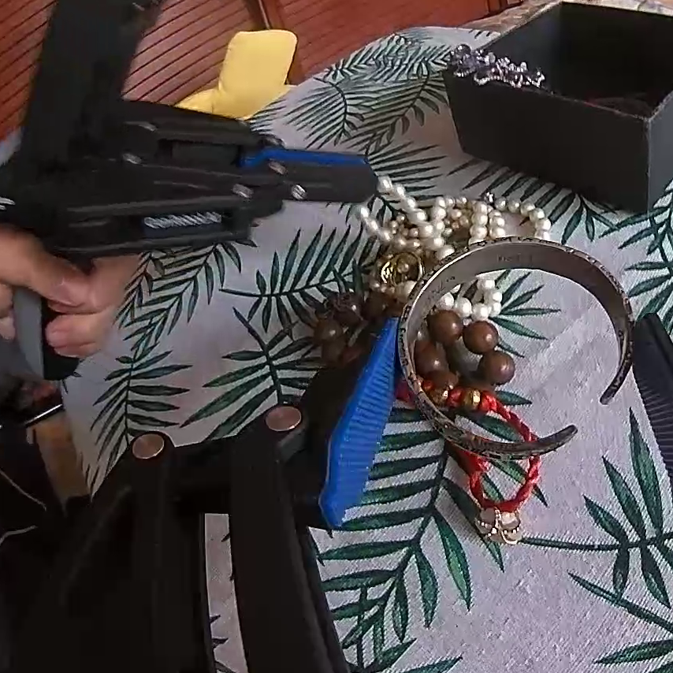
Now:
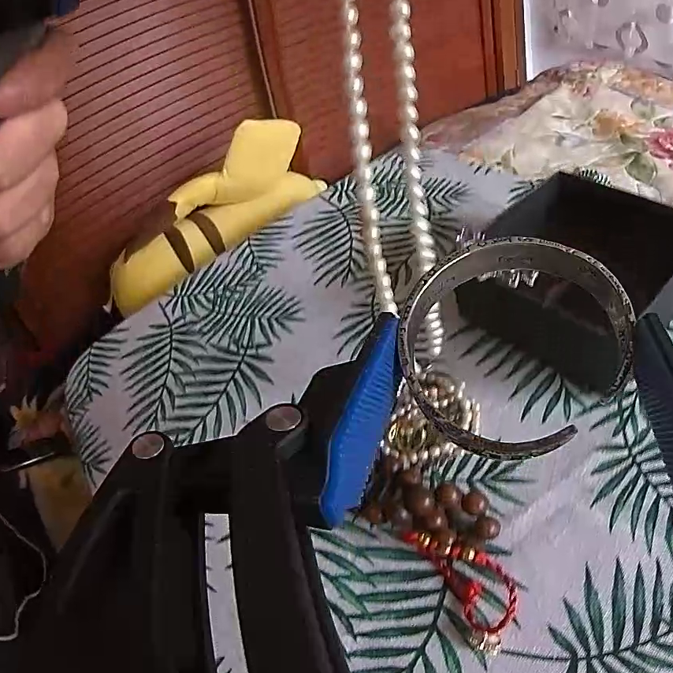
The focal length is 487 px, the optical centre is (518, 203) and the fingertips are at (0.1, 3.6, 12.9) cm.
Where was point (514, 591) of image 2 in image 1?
[536, 451]
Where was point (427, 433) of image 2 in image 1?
[424, 270]
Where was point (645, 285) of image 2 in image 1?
[660, 81]
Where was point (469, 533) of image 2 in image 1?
[474, 377]
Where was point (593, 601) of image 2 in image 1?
[643, 461]
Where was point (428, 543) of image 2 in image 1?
[420, 387]
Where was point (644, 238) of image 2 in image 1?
[660, 58]
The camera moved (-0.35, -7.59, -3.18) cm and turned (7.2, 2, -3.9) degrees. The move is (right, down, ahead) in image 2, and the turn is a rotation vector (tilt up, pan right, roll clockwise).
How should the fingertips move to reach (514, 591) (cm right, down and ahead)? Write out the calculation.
Same point in image 1: (536, 451)
Lens distortion: too large to triangulate
Depth by eye ≈ 17.0 cm
Right of the camera ≈ -0.2 cm
Down from the camera ≈ 17.8 cm
Offset = (right, down, depth) - fingertips = (-0.2, 17.8, 17.0) - (0.1, 3.6, 12.9) = (-0.3, 14.2, 4.1) cm
Between the fingers? no
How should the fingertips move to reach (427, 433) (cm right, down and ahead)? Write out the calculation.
Same point in image 1: (424, 270)
Lens distortion: too large to triangulate
Depth by eye ≈ 24.6 cm
Right of the camera ≈ -5.1 cm
Down from the camera ≈ 12.8 cm
Offset = (right, down, depth) - fingertips = (-5.1, 12.8, 24.6) - (0.1, 3.6, 12.9) = (-5.2, 9.2, 11.7) cm
Between the fingers? no
